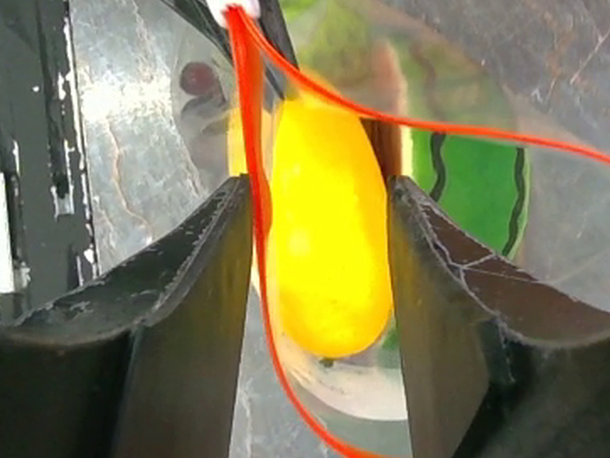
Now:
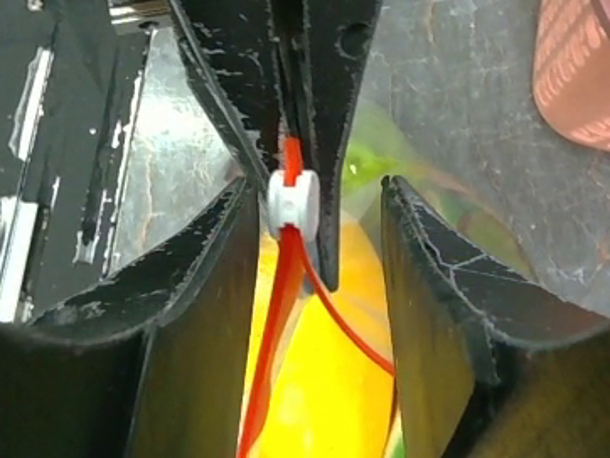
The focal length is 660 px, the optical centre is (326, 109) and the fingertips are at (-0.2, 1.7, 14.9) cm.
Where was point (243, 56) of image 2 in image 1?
out of view
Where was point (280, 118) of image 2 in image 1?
out of view
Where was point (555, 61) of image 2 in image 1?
out of view
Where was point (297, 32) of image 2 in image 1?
out of view
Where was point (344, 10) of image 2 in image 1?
out of view
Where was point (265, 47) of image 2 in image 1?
out of view
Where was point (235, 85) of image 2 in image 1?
out of view
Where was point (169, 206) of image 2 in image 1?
[132, 138]
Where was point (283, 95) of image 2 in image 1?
out of view
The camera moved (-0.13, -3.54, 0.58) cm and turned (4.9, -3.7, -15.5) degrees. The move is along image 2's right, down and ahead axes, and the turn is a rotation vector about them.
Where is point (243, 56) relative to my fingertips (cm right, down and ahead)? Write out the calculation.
In image 1: out of view, so can't triangulate
Estimated depth ≈ 14.2 cm
Right of the camera = (x - centre x) * depth / focal length = (243 - 326) * 14.2 / 660 = -1.8 cm
Down from the camera = (y - centre y) * depth / focal length = (56 - 109) * 14.2 / 660 = -1.1 cm
From the fingertips = (right, down, depth) - fingertips = (-1.8, -1.1, 14.2) - (-0.2, 1.7, 14.9) = (-1.6, -2.8, -0.7) cm
Would closing now pinch that exact spot? no
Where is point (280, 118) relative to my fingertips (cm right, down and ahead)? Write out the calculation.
In image 1: out of view, so can't triangulate
Estimated depth ≈ 15.3 cm
Right of the camera = (x - centre x) * depth / focal length = (280 - 326) * 15.3 / 660 = -1.1 cm
Down from the camera = (y - centre y) * depth / focal length = (118 - 109) * 15.3 / 660 = 0.2 cm
From the fingertips = (right, down, depth) - fingertips = (-1.1, 0.2, 15.3) - (-0.2, 1.7, 14.9) = (-0.9, -1.5, 0.4) cm
Would closing now pinch that exact spot? maybe
